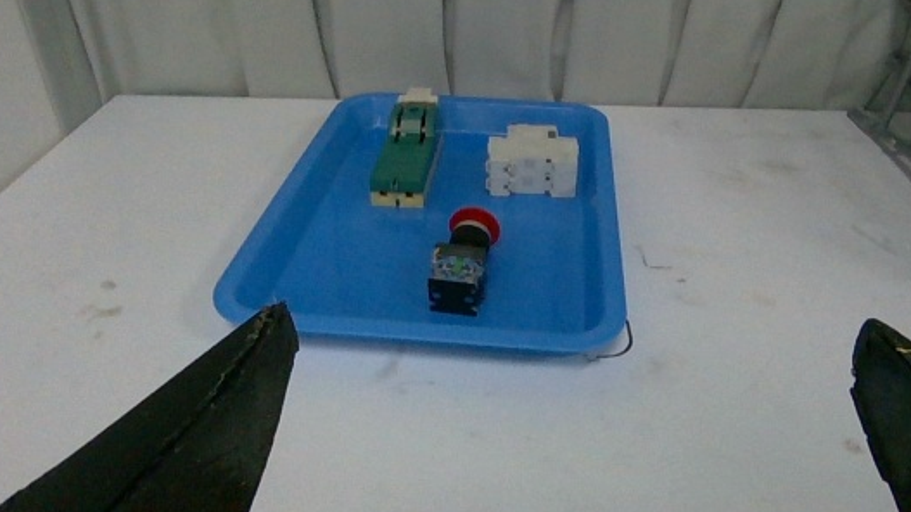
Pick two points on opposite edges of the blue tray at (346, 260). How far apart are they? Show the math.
True size: about 25.7 cm
Opposite edges: (266, 210), (617, 232)
Apparent size = sqrt((617 - 266)^2 + (232 - 210)^2) = 352 px
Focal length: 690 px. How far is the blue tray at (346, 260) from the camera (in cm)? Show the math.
Depth = focal length * true size / apparent size = 690 * 25.7 / 352 = 50.4 cm
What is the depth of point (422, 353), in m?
0.435
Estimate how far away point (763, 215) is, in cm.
57.2
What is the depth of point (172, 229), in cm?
53.9
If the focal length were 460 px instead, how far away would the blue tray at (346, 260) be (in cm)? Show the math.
Depth = focal length * true size / apparent size = 460 * 25.7 / 352 = 33.6 cm
